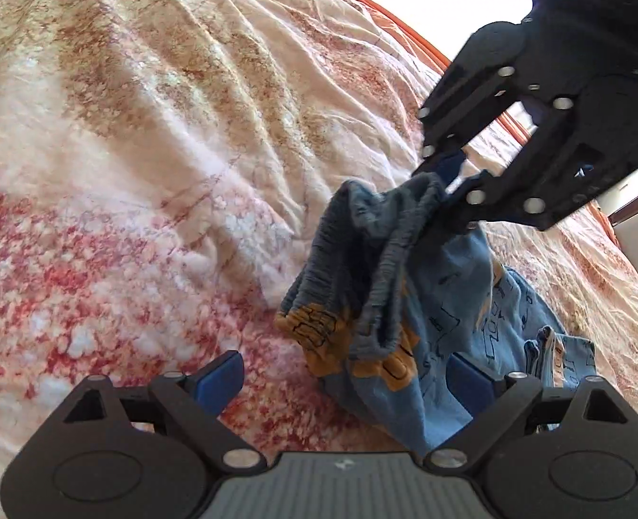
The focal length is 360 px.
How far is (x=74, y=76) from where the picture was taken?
0.447 feet

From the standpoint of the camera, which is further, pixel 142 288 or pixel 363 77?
pixel 363 77

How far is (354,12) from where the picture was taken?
389 millimetres

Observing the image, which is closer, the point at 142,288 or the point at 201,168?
the point at 142,288

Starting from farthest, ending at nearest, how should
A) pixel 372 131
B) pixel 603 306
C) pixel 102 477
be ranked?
1. pixel 603 306
2. pixel 372 131
3. pixel 102 477

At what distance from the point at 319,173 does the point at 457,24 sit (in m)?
2.586

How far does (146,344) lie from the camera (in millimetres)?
118

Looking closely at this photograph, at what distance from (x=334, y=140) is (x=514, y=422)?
0.233 m

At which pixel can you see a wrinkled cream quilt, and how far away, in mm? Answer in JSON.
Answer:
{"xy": [151, 130], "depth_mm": 156}

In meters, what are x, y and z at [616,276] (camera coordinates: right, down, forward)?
(0.731, 0.036, 0.641)

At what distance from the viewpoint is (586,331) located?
389 mm

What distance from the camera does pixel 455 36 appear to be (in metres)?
2.041

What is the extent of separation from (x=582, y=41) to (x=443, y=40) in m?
2.581

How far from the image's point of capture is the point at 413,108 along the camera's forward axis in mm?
378

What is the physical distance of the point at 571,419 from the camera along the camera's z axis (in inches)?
2.36

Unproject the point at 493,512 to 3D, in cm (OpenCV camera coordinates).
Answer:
(2.8, 4.1, 4.1)

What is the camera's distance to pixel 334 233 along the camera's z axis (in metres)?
0.138

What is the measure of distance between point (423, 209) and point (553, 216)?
0.051m
